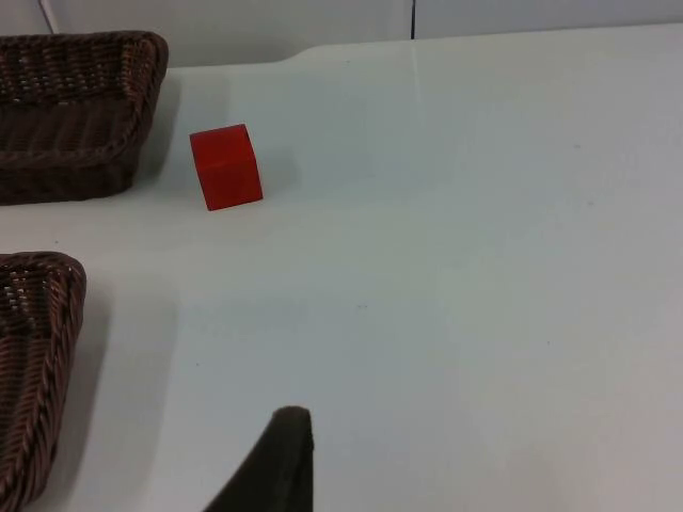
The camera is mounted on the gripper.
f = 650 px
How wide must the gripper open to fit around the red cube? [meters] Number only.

0.049

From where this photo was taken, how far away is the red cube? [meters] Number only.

0.536

